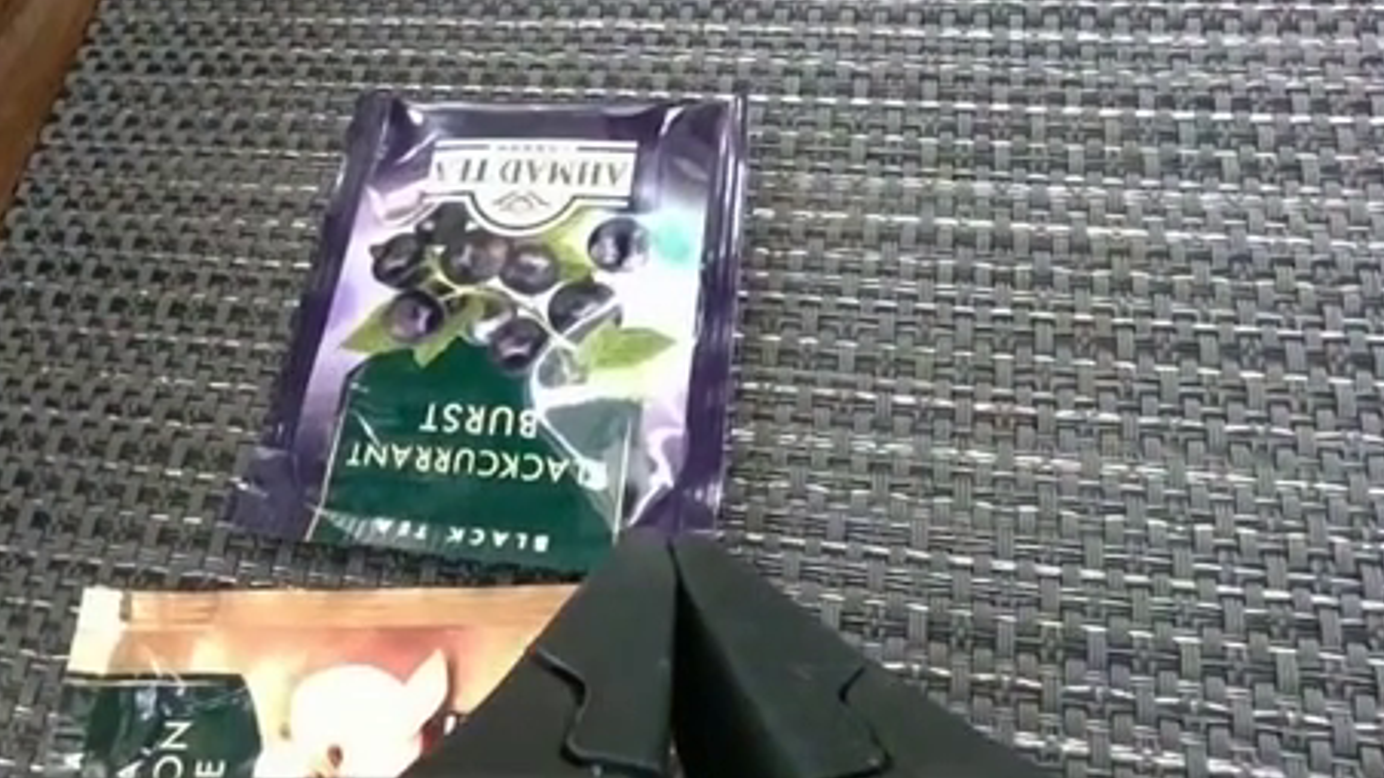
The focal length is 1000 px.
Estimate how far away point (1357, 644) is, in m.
0.11
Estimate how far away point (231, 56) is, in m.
0.18
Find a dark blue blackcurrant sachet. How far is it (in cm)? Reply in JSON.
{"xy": [500, 408], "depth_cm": 13.8}
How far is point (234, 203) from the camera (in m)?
0.16
